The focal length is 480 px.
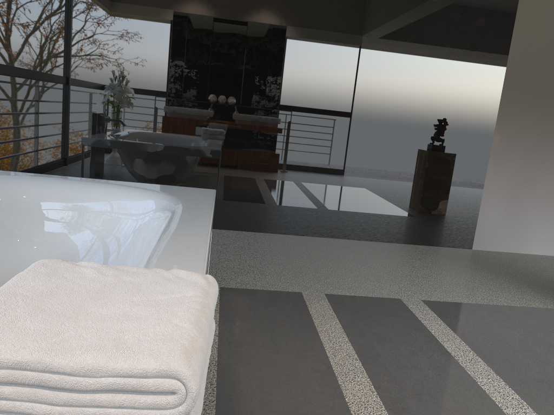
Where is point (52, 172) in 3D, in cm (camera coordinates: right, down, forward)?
(-163, -22, 347)

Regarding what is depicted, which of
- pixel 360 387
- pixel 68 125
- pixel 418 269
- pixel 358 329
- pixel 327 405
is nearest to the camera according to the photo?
pixel 327 405

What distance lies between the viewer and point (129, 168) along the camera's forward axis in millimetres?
3520

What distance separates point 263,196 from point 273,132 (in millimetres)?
489

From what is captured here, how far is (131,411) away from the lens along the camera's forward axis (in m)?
0.53

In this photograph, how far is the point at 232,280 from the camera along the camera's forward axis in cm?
261

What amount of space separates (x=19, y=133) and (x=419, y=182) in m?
2.99

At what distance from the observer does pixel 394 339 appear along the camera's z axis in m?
2.10

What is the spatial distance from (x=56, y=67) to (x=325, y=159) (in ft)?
6.66

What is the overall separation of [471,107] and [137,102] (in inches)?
99.0

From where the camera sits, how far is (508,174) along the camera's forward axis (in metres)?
3.83

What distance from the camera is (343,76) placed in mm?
3553

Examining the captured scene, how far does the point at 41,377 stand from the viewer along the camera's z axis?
20.5 inches

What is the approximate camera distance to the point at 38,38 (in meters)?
3.29

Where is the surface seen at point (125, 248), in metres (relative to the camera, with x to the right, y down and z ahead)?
(-0.66, 0.20, 2.10)

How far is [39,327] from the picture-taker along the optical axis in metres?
0.57

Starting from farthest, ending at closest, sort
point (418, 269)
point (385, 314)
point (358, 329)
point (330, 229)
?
point (330, 229) → point (418, 269) → point (385, 314) → point (358, 329)

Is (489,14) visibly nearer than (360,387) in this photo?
No

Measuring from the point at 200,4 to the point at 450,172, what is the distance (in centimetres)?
226

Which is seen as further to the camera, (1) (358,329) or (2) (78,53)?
(2) (78,53)

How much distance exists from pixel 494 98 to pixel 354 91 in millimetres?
1113

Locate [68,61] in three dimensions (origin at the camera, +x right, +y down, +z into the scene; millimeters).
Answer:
(-1448, -982, 3340)

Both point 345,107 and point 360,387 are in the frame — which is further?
point 345,107
